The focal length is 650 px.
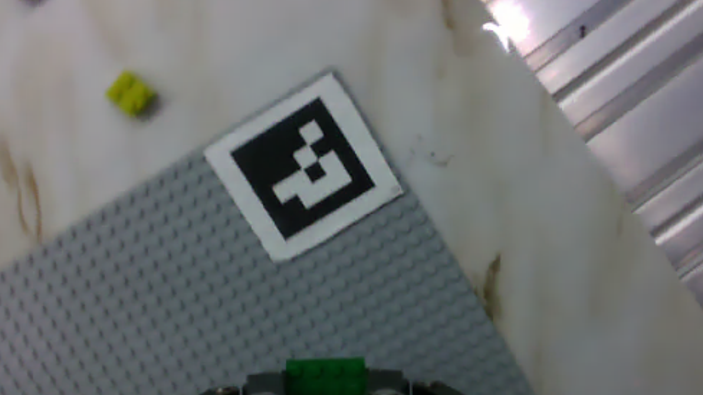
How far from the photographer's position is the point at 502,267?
311 millimetres

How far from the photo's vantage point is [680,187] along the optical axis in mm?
312

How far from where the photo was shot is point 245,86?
301 millimetres

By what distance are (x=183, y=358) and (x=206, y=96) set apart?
0.125 m

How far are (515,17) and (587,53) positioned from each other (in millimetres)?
38

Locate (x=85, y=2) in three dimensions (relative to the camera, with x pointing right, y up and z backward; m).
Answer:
(-0.122, 0.089, -0.296)

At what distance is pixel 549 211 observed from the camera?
310 millimetres

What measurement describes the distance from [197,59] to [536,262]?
7.31 inches

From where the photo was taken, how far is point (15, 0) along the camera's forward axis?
0.969 feet

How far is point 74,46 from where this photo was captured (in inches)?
11.73

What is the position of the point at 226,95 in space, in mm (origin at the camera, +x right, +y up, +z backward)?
(-58, 48, -302)

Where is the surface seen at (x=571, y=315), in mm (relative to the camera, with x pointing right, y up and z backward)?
(105, -56, -313)

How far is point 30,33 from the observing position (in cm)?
29.7

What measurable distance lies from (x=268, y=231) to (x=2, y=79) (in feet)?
0.463

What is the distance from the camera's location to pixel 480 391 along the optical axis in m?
0.312

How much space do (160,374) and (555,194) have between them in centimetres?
20.6

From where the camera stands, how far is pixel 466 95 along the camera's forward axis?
1.001 feet

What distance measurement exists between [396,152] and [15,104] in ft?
0.585
